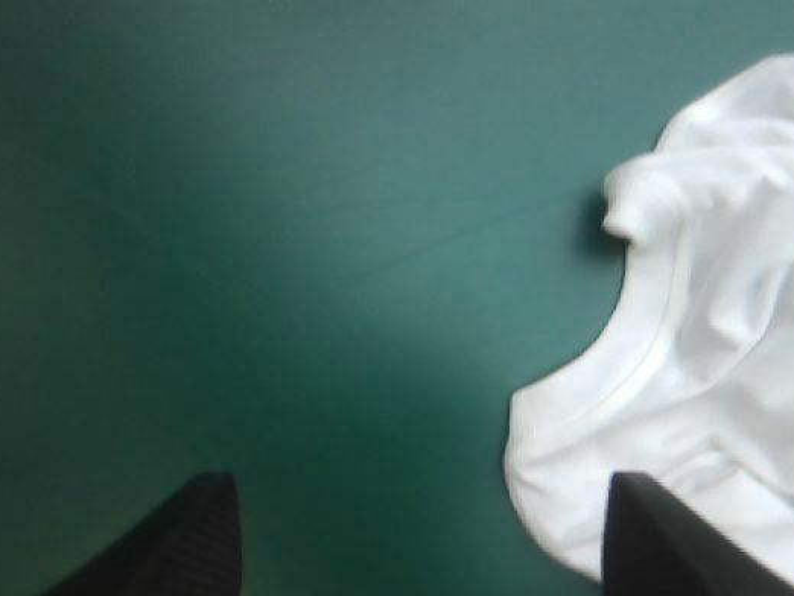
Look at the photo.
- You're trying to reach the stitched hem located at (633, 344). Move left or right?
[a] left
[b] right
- [b] right
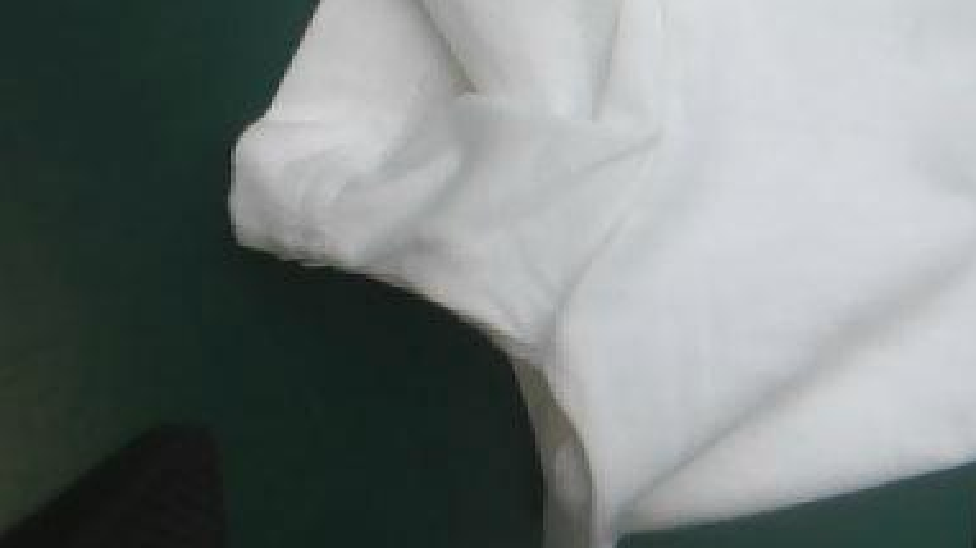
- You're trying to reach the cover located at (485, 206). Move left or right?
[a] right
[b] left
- [b] left
